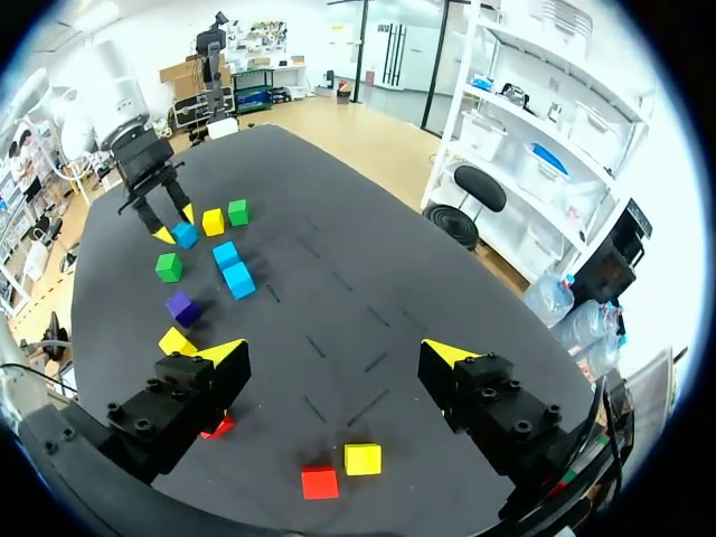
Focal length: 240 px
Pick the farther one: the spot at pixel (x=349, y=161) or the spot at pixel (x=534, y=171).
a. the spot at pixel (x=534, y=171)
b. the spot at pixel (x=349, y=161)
b. the spot at pixel (x=349, y=161)
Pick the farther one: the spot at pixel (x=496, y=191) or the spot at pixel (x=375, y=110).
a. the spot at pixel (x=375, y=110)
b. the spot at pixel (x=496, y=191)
a. the spot at pixel (x=375, y=110)
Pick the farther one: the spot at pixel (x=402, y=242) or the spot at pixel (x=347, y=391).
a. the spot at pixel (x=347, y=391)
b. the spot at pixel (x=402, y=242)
b. the spot at pixel (x=402, y=242)
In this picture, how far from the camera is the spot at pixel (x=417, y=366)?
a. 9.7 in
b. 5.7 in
a. 9.7 in
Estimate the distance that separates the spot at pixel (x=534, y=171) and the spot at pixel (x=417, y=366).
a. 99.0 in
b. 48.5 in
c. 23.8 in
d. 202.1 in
b. 48.5 in
